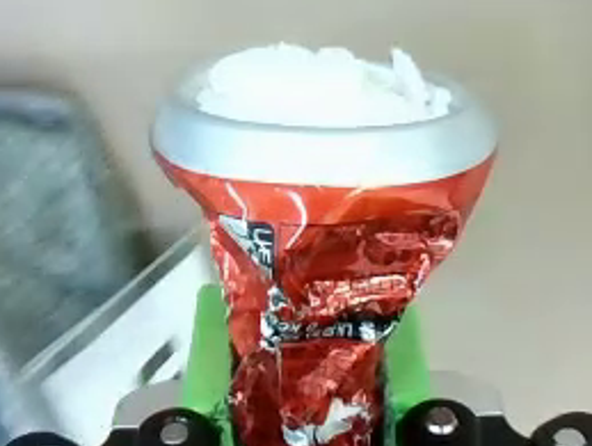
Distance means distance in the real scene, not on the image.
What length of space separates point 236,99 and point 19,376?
0.461 ft

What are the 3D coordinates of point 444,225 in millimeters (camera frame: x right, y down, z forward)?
(19, 0, 107)

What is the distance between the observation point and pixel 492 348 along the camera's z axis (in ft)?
0.938

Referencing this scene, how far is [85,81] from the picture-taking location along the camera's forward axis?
0.256 metres

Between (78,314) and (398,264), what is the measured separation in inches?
6.14

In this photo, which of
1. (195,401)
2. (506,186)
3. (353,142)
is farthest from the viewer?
(506,186)

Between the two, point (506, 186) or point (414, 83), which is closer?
point (414, 83)

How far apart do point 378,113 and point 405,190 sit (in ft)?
0.037

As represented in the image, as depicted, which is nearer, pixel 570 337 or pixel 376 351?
pixel 376 351

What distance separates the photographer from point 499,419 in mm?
114

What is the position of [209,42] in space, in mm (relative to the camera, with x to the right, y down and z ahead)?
(-26, -53, 241)

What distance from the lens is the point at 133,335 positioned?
257 mm

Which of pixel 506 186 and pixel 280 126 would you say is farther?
pixel 506 186

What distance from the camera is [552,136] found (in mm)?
237

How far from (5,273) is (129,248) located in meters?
0.067

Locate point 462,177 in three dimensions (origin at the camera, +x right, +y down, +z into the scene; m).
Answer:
(0.021, -0.006, 0.104)

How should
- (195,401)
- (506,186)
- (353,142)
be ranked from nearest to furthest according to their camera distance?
(353,142), (195,401), (506,186)

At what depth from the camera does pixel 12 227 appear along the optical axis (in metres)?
0.221

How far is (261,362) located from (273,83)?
39 millimetres

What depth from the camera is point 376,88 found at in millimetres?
108

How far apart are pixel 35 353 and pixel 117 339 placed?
1.24 inches

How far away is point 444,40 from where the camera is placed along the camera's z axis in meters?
0.227

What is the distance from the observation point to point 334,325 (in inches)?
4.46
